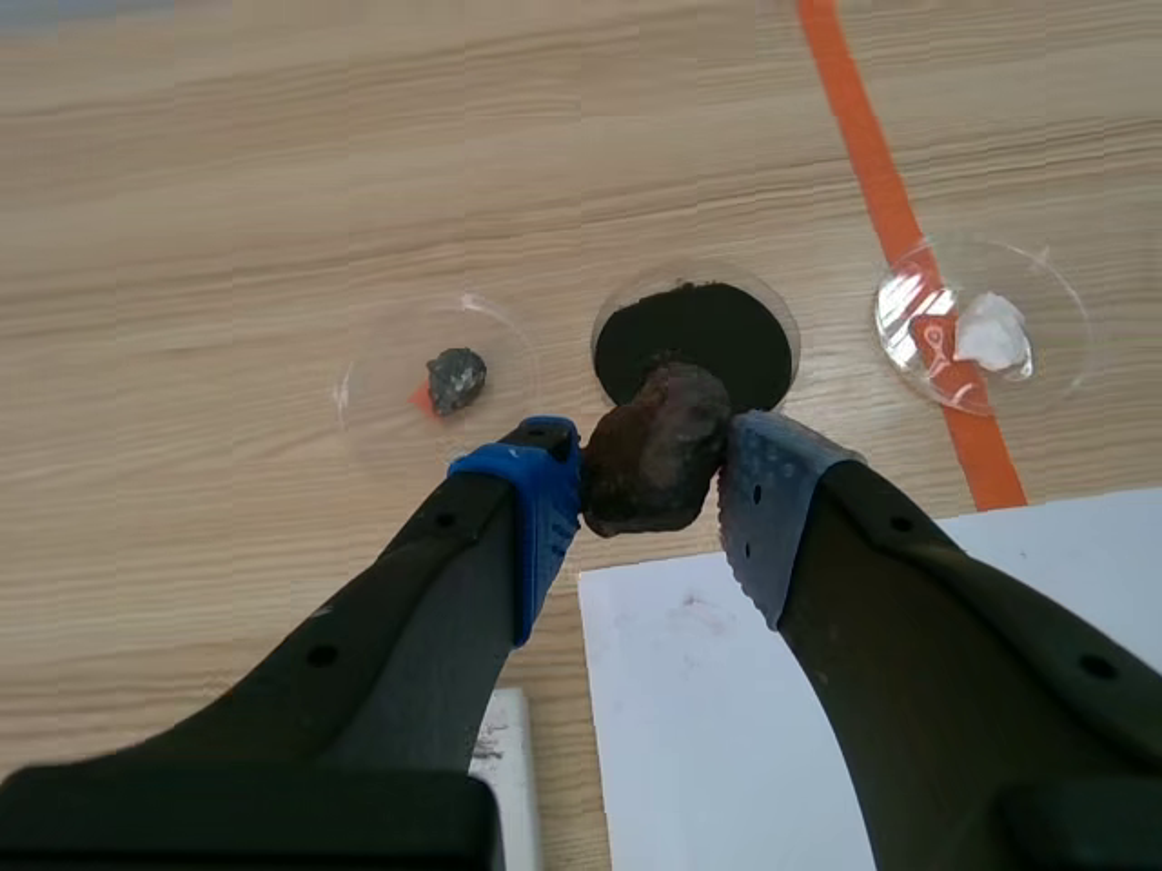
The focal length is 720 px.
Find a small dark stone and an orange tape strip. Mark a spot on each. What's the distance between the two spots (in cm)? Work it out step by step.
Small dark stone: at (656, 452), depth ≈ 14.1 cm
Orange tape strip: at (994, 485), depth ≈ 28.2 cm
Difference in the image plane ≈ 14.9 cm
Depth difference = 28.2 - 14.1 = 14.1 cm
Distance = sqrt(difference in the image plane^2 + depth difference^2) = sqrt(14.9^2 + 14.1^2) = 20.5 cm
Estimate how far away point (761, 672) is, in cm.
25.9
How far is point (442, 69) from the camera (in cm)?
40.1
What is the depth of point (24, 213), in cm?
38.1
